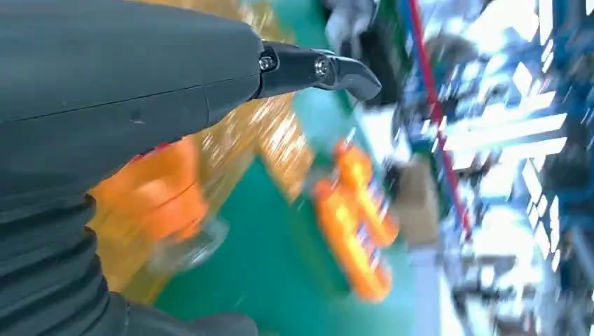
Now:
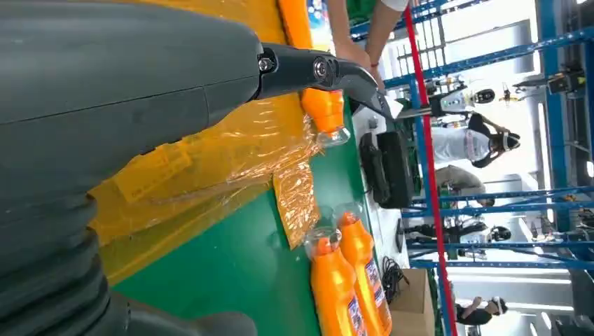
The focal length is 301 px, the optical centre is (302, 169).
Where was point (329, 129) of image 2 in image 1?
hidden
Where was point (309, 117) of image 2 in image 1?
hidden
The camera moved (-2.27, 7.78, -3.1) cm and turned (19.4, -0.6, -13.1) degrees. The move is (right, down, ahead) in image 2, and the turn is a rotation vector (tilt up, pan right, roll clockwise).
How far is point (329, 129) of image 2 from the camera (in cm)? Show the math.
In image 1: hidden, so can't triangulate
Depth ≈ 53.0 cm
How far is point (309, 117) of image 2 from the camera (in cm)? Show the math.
In image 1: hidden, so can't triangulate
Depth ≈ 55.0 cm
